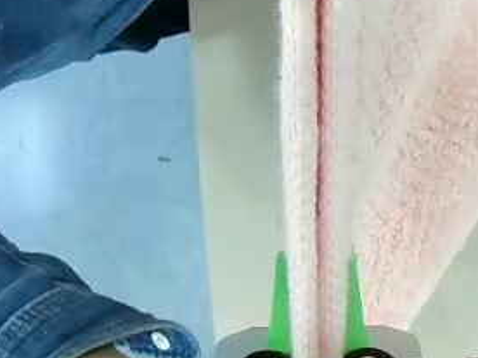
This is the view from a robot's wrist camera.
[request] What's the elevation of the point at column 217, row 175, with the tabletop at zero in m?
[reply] Its height is 0.000 m.
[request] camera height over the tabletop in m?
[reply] It's 0.533 m up.
